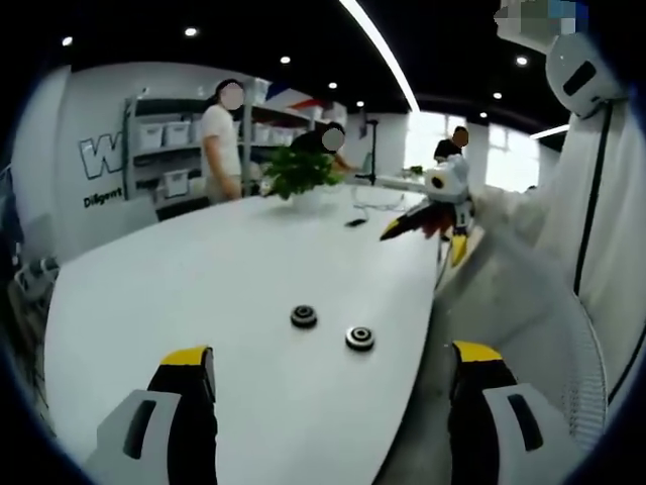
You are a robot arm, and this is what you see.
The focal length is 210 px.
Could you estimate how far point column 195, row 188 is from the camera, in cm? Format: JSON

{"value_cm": 209.7}

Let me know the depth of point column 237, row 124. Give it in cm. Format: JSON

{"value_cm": 205.2}

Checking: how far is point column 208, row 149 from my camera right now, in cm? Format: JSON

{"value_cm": 124.8}

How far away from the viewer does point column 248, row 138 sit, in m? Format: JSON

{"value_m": 2.258}

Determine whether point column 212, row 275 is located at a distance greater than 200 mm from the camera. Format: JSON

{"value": true}

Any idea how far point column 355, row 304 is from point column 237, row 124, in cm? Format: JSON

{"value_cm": 253.5}

